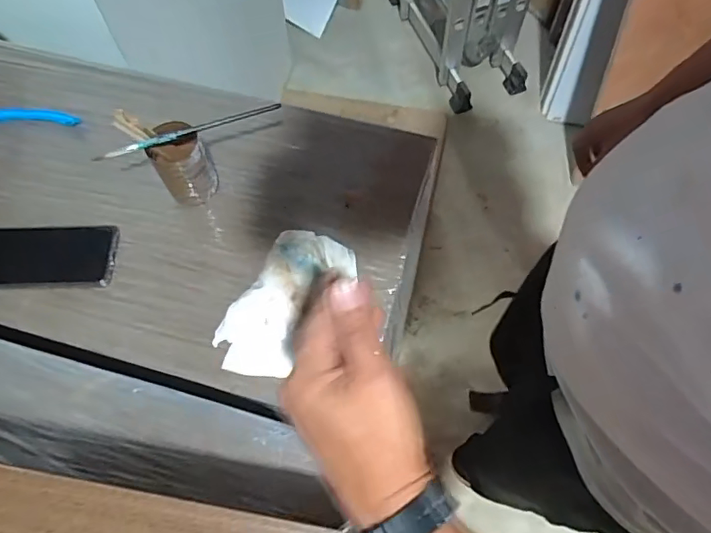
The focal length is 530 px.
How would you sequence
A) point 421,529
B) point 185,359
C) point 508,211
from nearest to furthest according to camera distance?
point 421,529, point 185,359, point 508,211

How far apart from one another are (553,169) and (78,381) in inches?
56.92

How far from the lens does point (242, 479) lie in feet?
1.62

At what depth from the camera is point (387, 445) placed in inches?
11.72

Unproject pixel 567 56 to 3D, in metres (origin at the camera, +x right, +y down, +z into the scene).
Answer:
(0.625, -0.618, 1.553)

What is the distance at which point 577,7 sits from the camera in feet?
4.77

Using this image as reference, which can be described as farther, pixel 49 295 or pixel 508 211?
pixel 508 211

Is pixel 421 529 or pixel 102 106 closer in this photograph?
pixel 421 529

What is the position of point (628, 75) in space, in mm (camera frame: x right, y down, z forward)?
(700, -491, 1354)

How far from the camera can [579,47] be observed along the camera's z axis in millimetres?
1515

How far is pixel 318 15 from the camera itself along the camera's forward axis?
185.9 centimetres

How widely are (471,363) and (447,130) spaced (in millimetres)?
742

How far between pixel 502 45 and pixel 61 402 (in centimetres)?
162.5

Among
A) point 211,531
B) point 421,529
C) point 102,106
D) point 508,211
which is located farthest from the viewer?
point 508,211

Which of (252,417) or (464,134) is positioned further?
(464,134)

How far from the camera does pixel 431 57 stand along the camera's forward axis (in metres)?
1.82

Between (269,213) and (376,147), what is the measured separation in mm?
168

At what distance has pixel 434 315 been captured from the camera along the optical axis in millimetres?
1411

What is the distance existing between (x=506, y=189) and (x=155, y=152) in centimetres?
120.1

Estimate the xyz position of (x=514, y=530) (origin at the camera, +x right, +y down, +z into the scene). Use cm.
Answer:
(35.5, 59.1, 117.9)

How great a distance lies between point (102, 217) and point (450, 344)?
94.7cm

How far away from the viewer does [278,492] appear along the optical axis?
48.6cm

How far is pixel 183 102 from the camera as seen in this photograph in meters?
0.72
